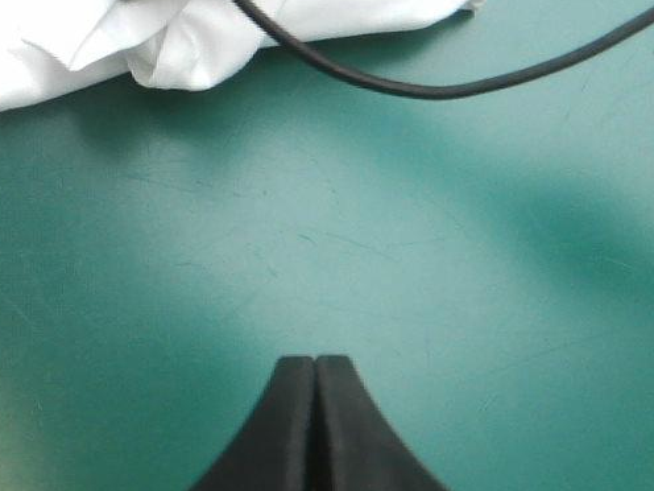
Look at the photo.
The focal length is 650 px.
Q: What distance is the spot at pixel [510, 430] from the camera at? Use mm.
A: ~347 millimetres
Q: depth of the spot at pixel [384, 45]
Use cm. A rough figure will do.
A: ~36 centimetres
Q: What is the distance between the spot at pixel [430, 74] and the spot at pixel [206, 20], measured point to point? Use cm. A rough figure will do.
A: ~13 centimetres
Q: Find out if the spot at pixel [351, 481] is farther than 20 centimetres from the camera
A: no
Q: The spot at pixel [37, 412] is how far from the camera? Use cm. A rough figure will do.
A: ~31 centimetres
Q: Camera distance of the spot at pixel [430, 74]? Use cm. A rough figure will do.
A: ~37 centimetres
